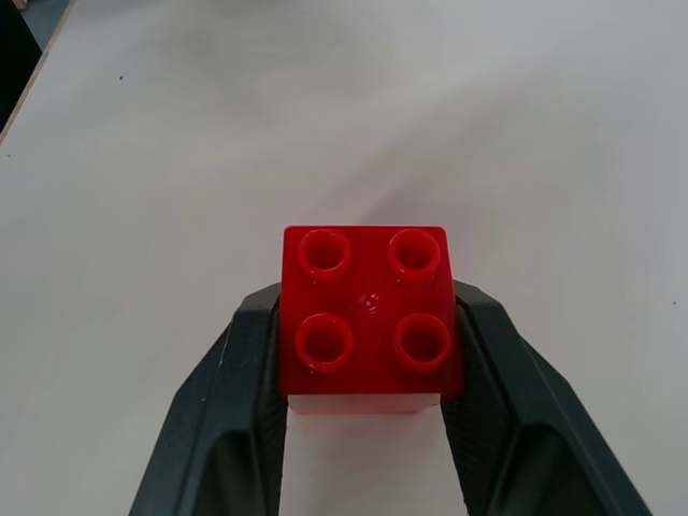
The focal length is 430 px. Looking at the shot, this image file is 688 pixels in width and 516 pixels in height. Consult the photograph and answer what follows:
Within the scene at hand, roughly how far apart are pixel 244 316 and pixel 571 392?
0.170 ft

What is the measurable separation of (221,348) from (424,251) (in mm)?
40

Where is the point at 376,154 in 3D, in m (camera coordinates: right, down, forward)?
(0.014, -0.035, 0.149)

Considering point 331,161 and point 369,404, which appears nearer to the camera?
point 369,404

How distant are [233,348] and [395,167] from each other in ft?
0.326

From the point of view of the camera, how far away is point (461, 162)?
0.146m

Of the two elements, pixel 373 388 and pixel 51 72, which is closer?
pixel 373 388

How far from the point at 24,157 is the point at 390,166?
0.133m

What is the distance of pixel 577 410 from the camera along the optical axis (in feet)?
0.197

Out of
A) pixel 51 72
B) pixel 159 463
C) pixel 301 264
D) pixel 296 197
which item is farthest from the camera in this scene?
pixel 51 72

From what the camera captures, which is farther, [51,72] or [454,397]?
[51,72]

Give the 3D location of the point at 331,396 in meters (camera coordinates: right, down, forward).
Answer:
(-0.001, 0.024, 0.072)

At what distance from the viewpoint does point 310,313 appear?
0.075 metres

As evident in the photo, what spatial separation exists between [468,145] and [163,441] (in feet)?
0.436

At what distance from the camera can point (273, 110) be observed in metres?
0.160

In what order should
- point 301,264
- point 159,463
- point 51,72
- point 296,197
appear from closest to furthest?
point 159,463 → point 301,264 → point 296,197 → point 51,72

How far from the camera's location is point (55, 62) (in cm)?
17.6

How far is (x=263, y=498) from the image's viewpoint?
6.3 cm

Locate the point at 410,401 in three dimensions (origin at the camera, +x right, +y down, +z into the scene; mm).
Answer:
(13, 27, 78)

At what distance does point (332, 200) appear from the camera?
0.462 ft

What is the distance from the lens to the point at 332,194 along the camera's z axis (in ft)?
0.466

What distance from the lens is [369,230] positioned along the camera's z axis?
0.080 meters
